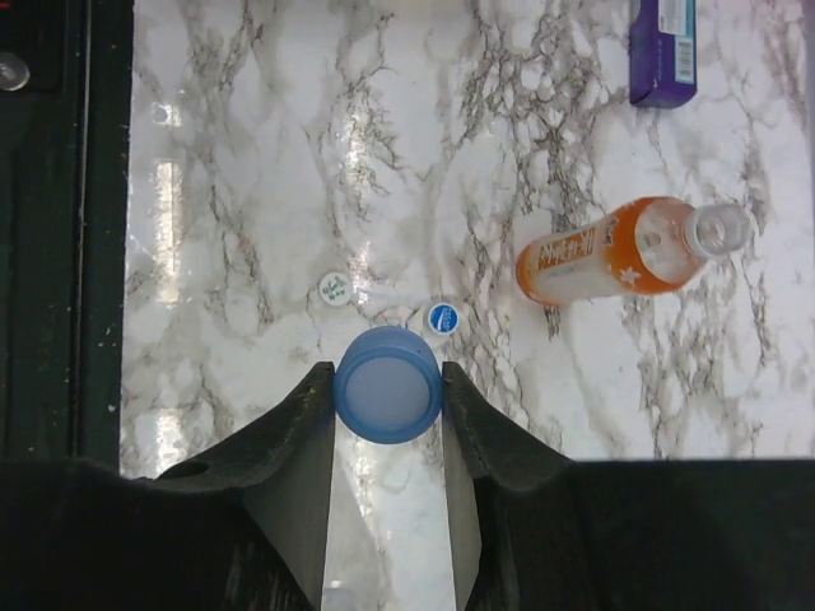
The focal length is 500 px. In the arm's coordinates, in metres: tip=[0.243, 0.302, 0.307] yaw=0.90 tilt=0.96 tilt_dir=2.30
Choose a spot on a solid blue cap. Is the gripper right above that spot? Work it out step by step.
Solid blue cap: pixel (387, 382)
Spot straight below the gripper: (390, 374)
Gap right in the picture ≈ -0.002 m
Gap up in the picture ≈ -0.002 m
Picture right, in the arm's axes = (cos(yaw), sin(yaw)) = (cos(0.90), sin(0.90)) = (0.622, 0.783)
Picture up, in the arm's axes = (-sin(yaw), cos(yaw)) = (-0.783, 0.622)
Move = gap right × picture right + gap up × picture up = -0.002 × (0.622, 0.783) + (-0.002) × (-0.783, 0.622) = (0.000, -0.003) m
Goal = tip + move = (0.243, 0.302) + (0.000, -0.003) = (0.243, 0.299) m
Length of the move = √(0.000² + (-0.003)²) = 0.003 m
Lined up (within 0.02 m)? 0.003 < 0.02, so yes
